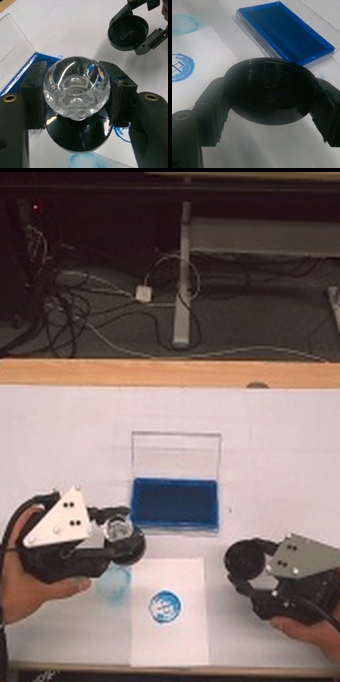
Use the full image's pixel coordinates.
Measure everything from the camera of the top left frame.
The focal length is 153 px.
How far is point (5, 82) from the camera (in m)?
0.283
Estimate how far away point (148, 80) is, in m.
0.247
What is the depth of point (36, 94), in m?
0.079
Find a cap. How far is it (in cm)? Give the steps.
Pixel: (128, 32)
Endpoints: (111, 45), (145, 20)
Span in the image = sqrt((145 - 111)**2 + (45 - 20)**2) = 42 px
True span ~ 5.6 cm
Distance from the camera = focal length * true span / span in the image = 153 * 5.6 / 42 = 20.4 cm
